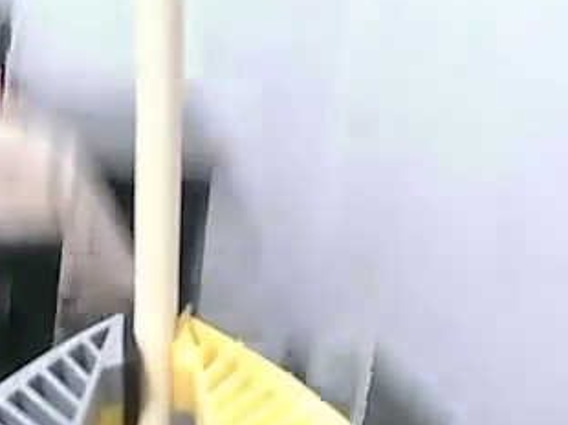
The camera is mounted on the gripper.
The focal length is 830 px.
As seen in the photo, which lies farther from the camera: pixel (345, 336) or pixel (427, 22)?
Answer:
Checking pixel (345, 336) against pixel (427, 22), the farther from the camera turns out to be pixel (345, 336).
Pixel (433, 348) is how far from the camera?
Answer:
Relative to the camera, pixel (433, 348) sits at a depth of 1.37 metres.
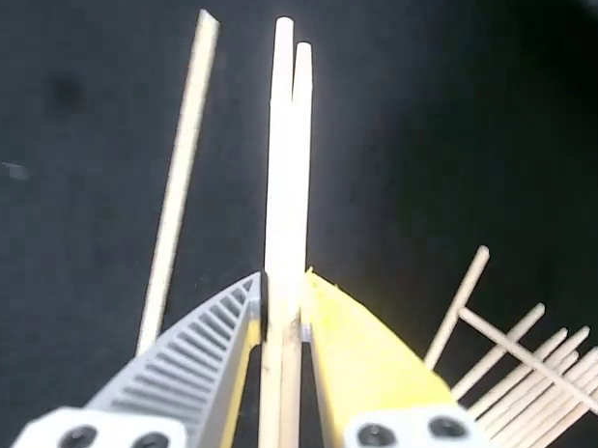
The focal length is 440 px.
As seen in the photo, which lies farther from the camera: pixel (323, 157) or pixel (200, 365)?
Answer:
Checking pixel (323, 157) against pixel (200, 365), the farther from the camera turns out to be pixel (323, 157).
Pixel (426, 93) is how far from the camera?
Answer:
Relative to the camera, pixel (426, 93) sits at a depth of 0.27 metres.
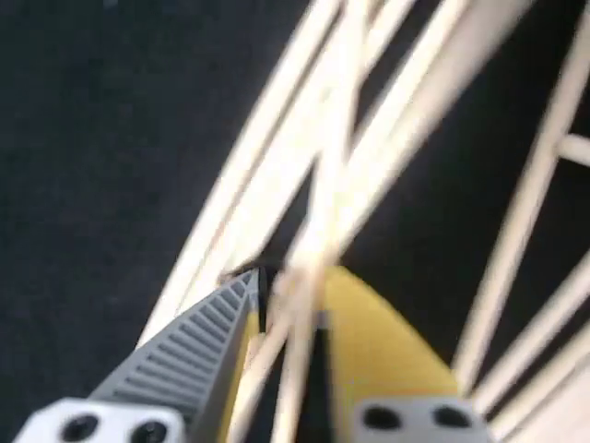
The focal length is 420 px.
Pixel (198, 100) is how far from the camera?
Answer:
Relative to the camera, pixel (198, 100) sits at a depth of 0.11 metres.
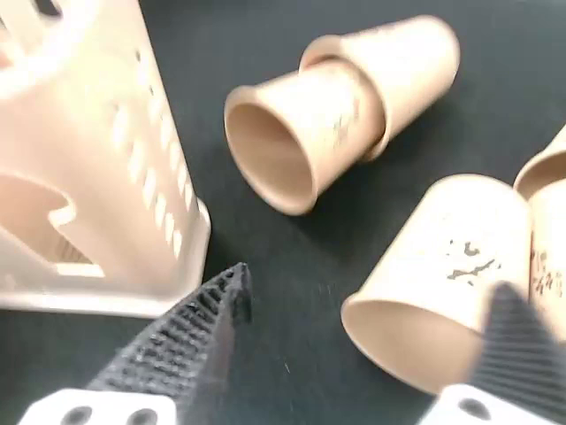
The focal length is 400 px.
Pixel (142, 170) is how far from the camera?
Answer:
Relative to the camera, pixel (142, 170) sits at a depth of 0.14 metres.
